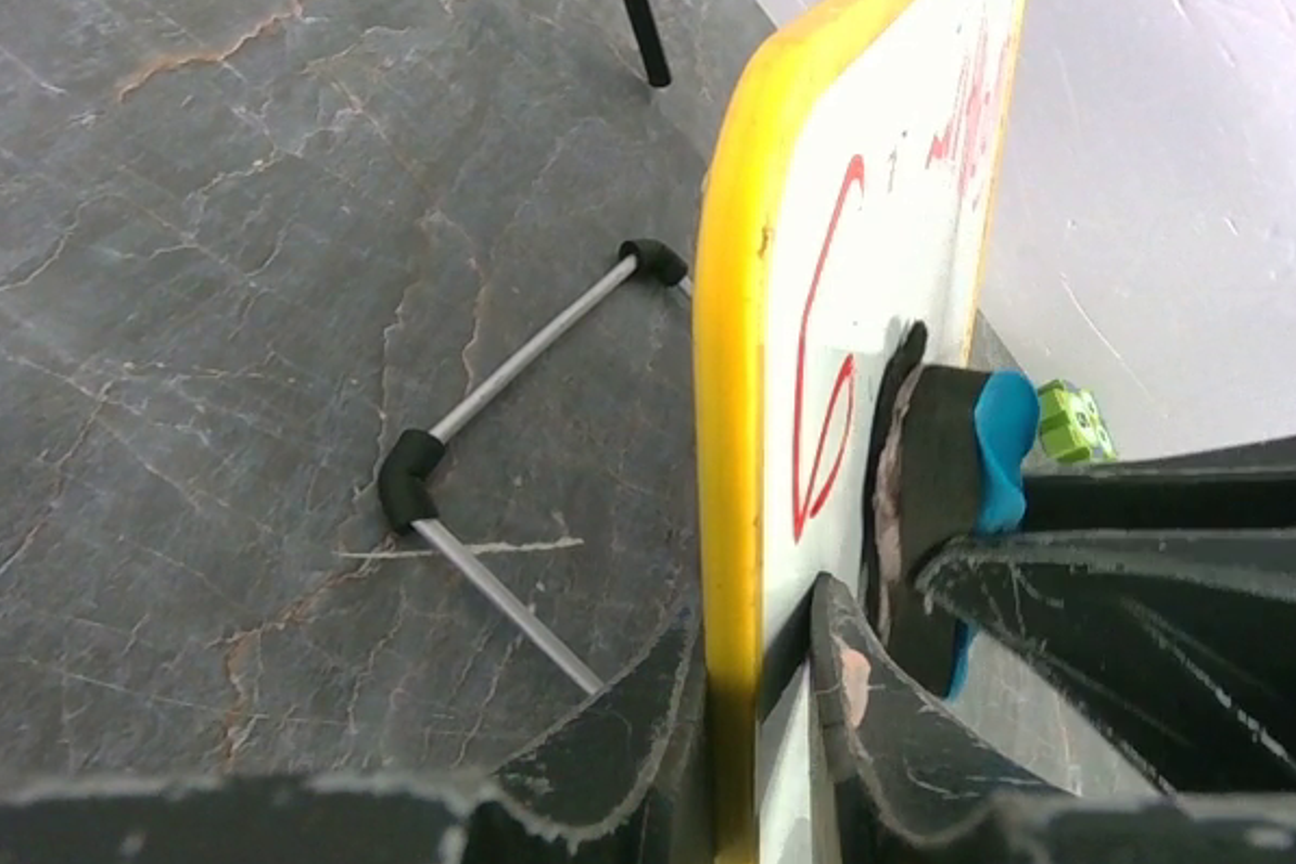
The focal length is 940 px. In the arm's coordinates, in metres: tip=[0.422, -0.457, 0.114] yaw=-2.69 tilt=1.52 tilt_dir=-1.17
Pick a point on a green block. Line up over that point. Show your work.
Green block: pixel (1075, 441)
Spot straight below the gripper: (762, 604)
Gap right in the picture ≈ 0.331 m
Gap up in the picture ≈ 0.260 m
Picture right, in the arm's axes = (cos(yaw), sin(yaw)) = (cos(-2.69), sin(-2.69)) = (-0.900, -0.436)
Picture up, in the arm's axes = (-sin(yaw), cos(yaw)) = (0.436, -0.900)
Move = gap right × picture right + gap up × picture up = 0.331 × (-0.900, -0.436) + 0.260 × (0.436, -0.900) = (-0.185, -0.378) m
Target = tip + move = (0.422, -0.457) + (-0.185, -0.378) = (0.237, -0.835) m
Length of the move = √((-0.185)² + (-0.378)²) = 0.421 m
Lined up before the move (within 0.02 m)? 0.421 ≥ 0.02, so no
